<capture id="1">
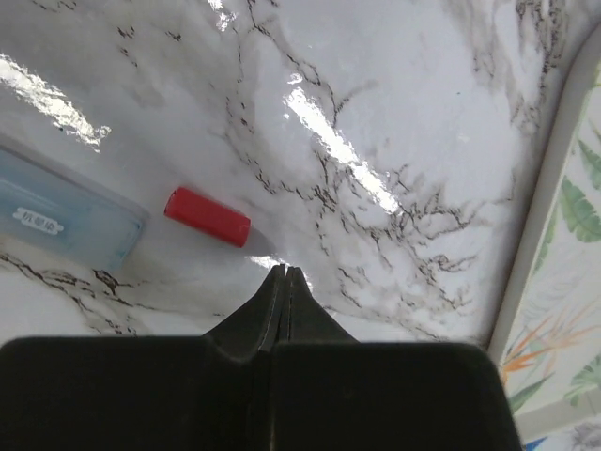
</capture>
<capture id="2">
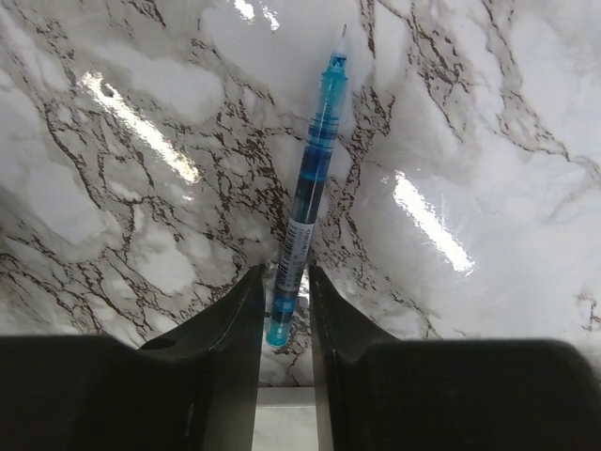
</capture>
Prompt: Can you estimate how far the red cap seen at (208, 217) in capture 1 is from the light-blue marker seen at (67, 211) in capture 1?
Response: I'd say 4.4 centimetres.

